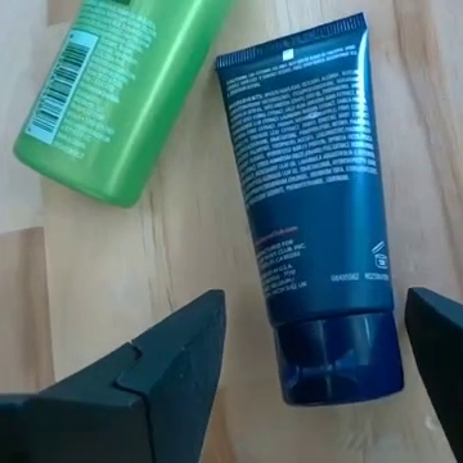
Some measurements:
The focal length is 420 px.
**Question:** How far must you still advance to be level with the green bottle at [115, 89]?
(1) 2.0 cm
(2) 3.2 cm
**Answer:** (1)

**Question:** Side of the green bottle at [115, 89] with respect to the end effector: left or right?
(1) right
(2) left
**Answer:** (2)

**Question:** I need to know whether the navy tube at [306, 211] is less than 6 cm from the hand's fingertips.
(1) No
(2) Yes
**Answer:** (2)

